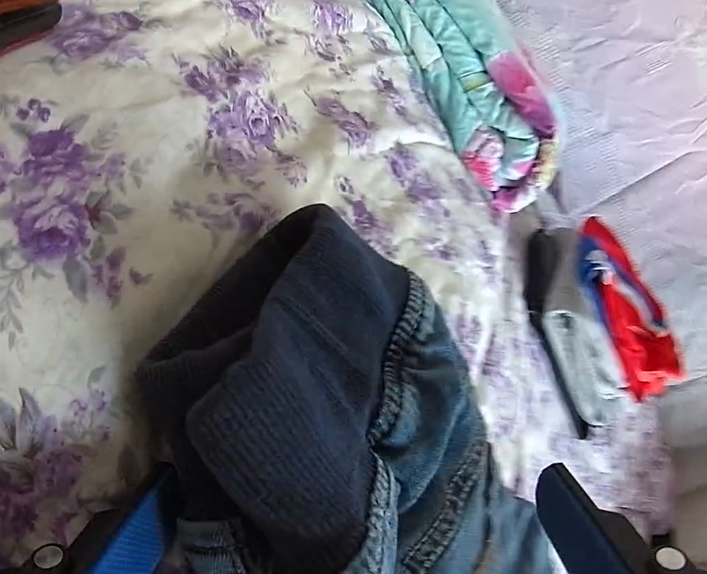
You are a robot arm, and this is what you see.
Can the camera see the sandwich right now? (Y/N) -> N.
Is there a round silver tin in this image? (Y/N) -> N.
